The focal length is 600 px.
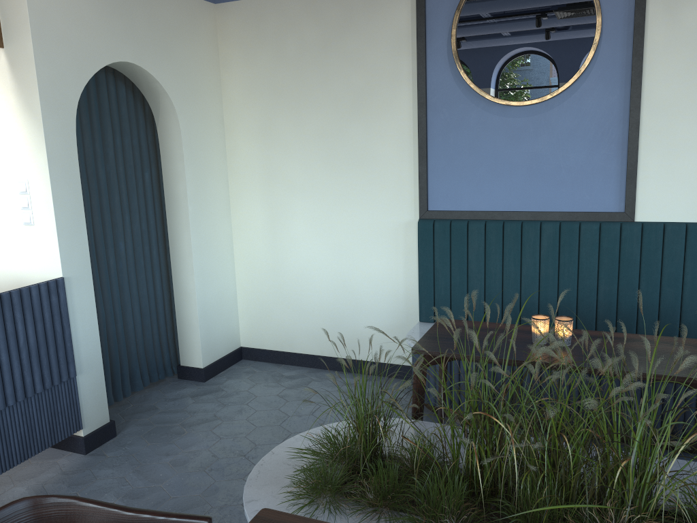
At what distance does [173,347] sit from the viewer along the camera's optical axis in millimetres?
4502

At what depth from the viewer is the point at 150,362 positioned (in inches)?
170

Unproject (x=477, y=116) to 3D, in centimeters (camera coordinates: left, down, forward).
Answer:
(-81, -90, 377)

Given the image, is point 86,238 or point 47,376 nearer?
point 47,376

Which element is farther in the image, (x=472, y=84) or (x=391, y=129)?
(x=391, y=129)

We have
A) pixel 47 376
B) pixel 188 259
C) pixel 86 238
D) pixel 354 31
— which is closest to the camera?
pixel 47 376

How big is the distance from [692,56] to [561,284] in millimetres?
1429

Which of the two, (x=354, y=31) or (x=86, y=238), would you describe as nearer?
(x=86, y=238)

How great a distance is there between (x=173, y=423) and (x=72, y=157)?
1.68 meters

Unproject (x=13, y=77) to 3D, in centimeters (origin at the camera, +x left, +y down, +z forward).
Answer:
(171, -94, 308)

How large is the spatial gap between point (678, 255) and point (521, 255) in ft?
2.83

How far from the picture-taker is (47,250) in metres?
3.22

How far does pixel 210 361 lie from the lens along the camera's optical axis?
4467 mm

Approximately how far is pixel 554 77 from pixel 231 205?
96.4 inches

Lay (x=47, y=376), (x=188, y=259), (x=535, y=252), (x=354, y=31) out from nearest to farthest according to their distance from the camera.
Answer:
(x=47, y=376)
(x=535, y=252)
(x=354, y=31)
(x=188, y=259)

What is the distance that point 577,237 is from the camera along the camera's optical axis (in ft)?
11.8

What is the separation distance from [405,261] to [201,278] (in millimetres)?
1461

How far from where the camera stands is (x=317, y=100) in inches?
164

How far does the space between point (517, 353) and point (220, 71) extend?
3061 millimetres

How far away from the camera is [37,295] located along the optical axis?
3.05 m

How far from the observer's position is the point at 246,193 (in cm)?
454

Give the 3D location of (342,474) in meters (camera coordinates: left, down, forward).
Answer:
(0.02, 0.72, 2.03)

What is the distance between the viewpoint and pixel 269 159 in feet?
14.5
